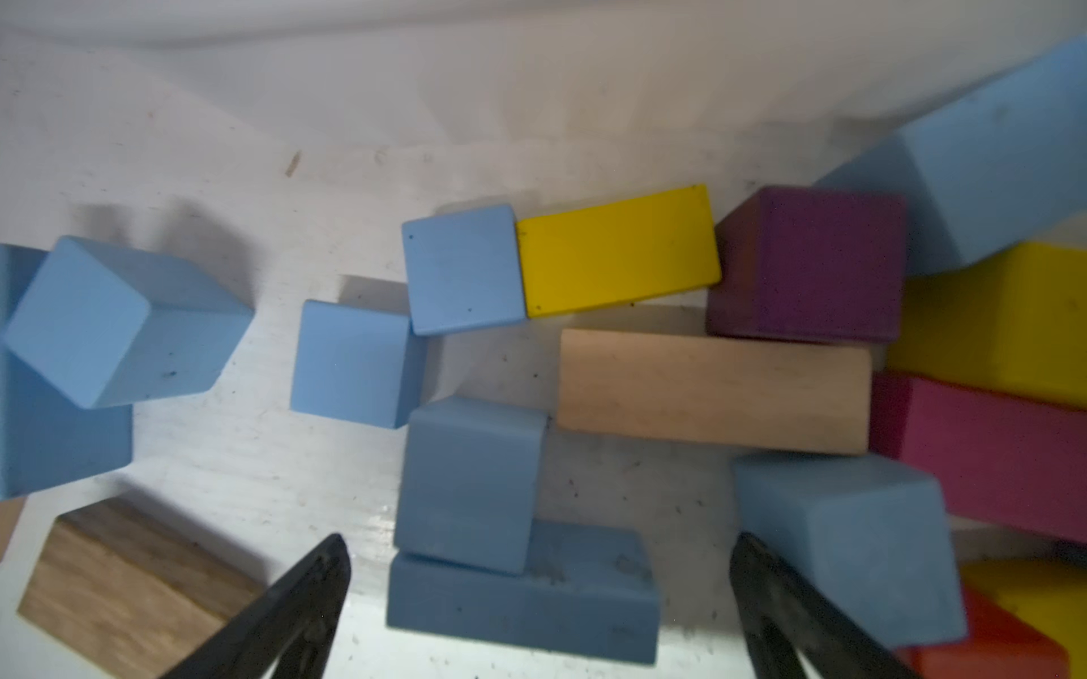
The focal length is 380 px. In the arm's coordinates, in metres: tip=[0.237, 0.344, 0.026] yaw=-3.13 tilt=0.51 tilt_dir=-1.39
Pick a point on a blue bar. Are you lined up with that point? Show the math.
Blue bar: at (523, 606)
Where the gripper would land: (542, 554)
Error right in the picture: about -0.003 m
Error up in the picture: about -0.005 m
Picture right, in the arm's axes = (cos(yaw), sin(yaw)) = (cos(-3.13), sin(-3.13)) = (-1.000, -0.012)
Picture up, in the arm's axes = (-sin(yaw), cos(yaw)) = (0.012, -1.000)
Move = error right * picture right + error up * picture up = -0.003 * (-1.000, -0.012) + (-0.005) * (0.012, -1.000) = (0.003, 0.005) m
Target = tip + move = (0.237, 0.344) + (0.003, 0.005) = (0.240, 0.349) m
Length of the move = sqrt(0.003^2 + 0.005^2) = 0.006 m
Lined up (within 0.02 m)? 0.006 < 0.02, so yes
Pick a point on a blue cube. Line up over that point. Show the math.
Blue cube: at (470, 482)
Where the gripper would land: (542, 554)
Error right in the picture: about -0.015 m
Error up in the picture: about 0.020 m
Picture right, in the arm's axes = (cos(yaw), sin(yaw)) = (cos(-3.13), sin(-3.13)) = (-1.000, -0.012)
Picture up, in the arm's axes = (-sin(yaw), cos(yaw)) = (0.012, -1.000)
Move = error right * picture right + error up * picture up = -0.015 * (-1.000, -0.012) + 0.020 * (0.012, -1.000) = (0.015, -0.020) m
Target = tip + move = (0.237, 0.344) + (0.015, -0.020) = (0.252, 0.324) m
Length of the move = sqrt(0.015^2 + (-0.020)^2) = 0.025 m
Lined up before the move (within 0.02 m)? 0.025 >= 0.02, so no
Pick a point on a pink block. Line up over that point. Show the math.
Pink block: at (987, 459)
Where the gripper would land: (542, 554)
Error right in the picture: about 0.102 m
Error up in the picture: about 0.025 m
Picture right, in the arm's axes = (cos(yaw), sin(yaw)) = (cos(-3.13), sin(-3.13)) = (-1.000, -0.012)
Picture up, in the arm's axes = (-sin(yaw), cos(yaw)) = (0.012, -1.000)
Move = error right * picture right + error up * picture up = 0.102 * (-1.000, -0.012) + 0.025 * (0.012, -1.000) = (-0.102, -0.026) m
Target = tip + move = (0.237, 0.344) + (-0.102, -0.026) = (0.135, 0.318) m
Length of the move = sqrt((-0.102)^2 + (-0.026)^2) = 0.105 m
Lined up before the move (within 0.02 m)? 0.105 >= 0.02, so no
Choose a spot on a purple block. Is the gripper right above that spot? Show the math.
Purple block: at (805, 264)
Where the gripper would land: (542, 554)
Error right in the picture: about 0.056 m
Error up in the picture: about 0.064 m
Picture right, in the arm's axes = (cos(yaw), sin(yaw)) = (cos(-3.13), sin(-3.13)) = (-1.000, -0.012)
Picture up, in the arm's axes = (-sin(yaw), cos(yaw)) = (0.012, -1.000)
Move = error right * picture right + error up * picture up = 0.056 * (-1.000, -0.012) + 0.064 * (0.012, -1.000) = (-0.055, -0.065) m
Target = tip + move = (0.237, 0.344) + (-0.055, -0.065) = (0.182, 0.279) m
Length of the move = sqrt((-0.055)^2 + (-0.065)^2) = 0.085 m
Lined up (within 0.02 m)? 0.085 >= 0.02, so no
